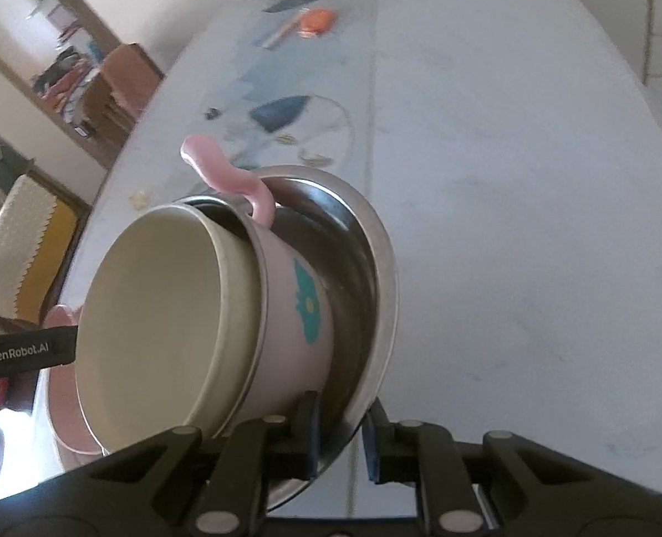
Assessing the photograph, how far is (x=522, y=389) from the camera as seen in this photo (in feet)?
0.792

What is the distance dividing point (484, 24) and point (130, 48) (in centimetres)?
120.3

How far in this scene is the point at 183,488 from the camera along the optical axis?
0.071 m

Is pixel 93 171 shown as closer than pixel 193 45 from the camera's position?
No

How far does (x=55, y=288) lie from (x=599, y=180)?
2.213m

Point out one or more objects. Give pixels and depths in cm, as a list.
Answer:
- pink cup [294, 318]: 13.2 cm
- pink bear-shaped bowl [67, 412]: 36.3 cm
- long grey table [516, 206]: 30.9 cm
- steel bowl [381, 284]: 13.4 cm
- cream bowl [156, 318]: 17.3 cm

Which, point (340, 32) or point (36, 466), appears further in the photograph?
point (340, 32)

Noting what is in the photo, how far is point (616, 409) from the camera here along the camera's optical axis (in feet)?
0.678

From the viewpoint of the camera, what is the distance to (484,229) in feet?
1.020

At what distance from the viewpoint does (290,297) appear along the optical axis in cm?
13.3

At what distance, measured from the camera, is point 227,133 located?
1.775 feet

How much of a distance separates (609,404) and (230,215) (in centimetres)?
24.8

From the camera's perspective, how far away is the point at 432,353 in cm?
28.0

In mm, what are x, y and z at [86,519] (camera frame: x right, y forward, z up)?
(-39, 48, -38)

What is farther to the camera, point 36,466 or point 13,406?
point 13,406

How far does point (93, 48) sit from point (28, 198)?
1.694 meters

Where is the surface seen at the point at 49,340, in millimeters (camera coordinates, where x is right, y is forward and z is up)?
(-138, 165, -31)

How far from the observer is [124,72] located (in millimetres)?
1138
